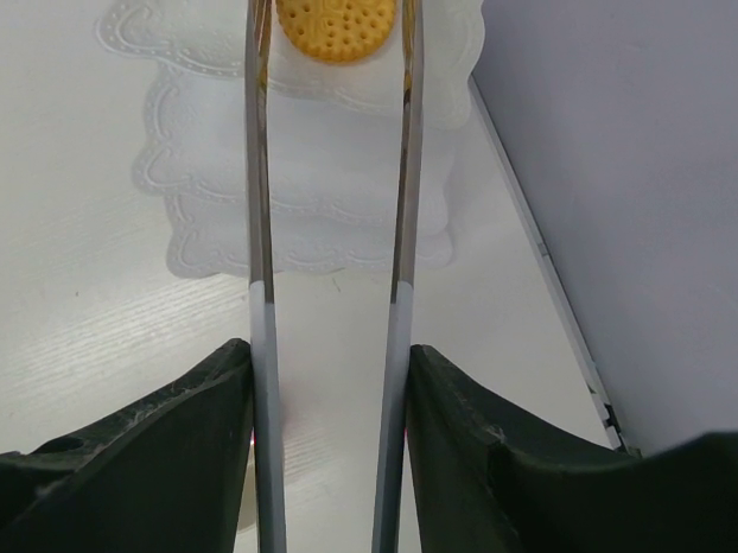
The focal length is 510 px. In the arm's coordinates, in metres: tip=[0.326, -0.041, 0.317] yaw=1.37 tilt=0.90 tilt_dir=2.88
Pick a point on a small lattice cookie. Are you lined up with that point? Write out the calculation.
Small lattice cookie: pixel (336, 30)
Where the gripper would land if lowered straight down: (307, 311)
Gap right in the picture ~ 0.005 m
Gap up in the picture ~ 0.121 m
Picture right, in the arm's axes = (cos(yaw), sin(yaw)) = (cos(1.37), sin(1.37)) = (0.199, 0.980)
Picture up, in the arm's axes = (-sin(yaw), cos(yaw)) = (-0.980, 0.199)
Move = gap right * picture right + gap up * picture up = 0.005 * (0.199, 0.980) + 0.121 * (-0.980, 0.199) = (-0.118, 0.029) m
Goal = tip + move = (0.326, -0.041) + (-0.118, 0.029) = (0.208, -0.012) m
Length of the move = sqrt((-0.118)**2 + 0.029**2) = 0.122 m
Lined up (within 0.02 m)? 0.122 >= 0.02, so no
